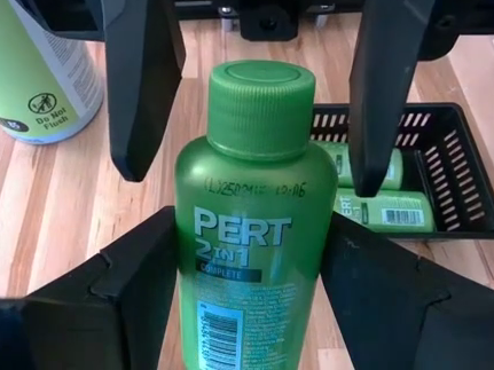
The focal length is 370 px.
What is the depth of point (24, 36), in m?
0.262
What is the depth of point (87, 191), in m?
0.336
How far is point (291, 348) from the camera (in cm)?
10.4
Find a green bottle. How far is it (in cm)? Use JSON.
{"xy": [255, 175], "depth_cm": 8.1}
